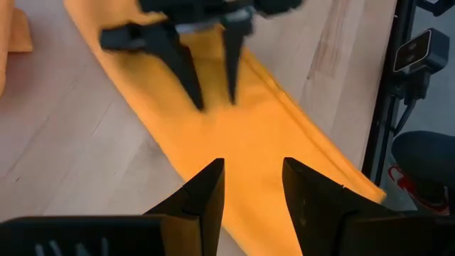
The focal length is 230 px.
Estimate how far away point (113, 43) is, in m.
0.220
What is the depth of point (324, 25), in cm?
31.1
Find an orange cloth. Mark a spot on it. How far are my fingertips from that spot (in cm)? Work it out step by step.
Where the fingertips would meet: at (250, 170), depth ≈ 11.0 cm
Orange cloth: at (259, 131), depth ≈ 25.3 cm
Ahead = object depth - fingertip depth = 25.3 - 11.0 = 14.3 cm
Right of the fingertips ≈ 2.3 cm
Down from the fingertips ≈ -1.8 cm
Total distance = sqrt(ahead^2 + right^2 + down^2) = sqrt(14.3^2 + 2.3^2 + (-1.8)^2) = 14.6 cm
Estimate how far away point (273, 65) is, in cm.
28.0
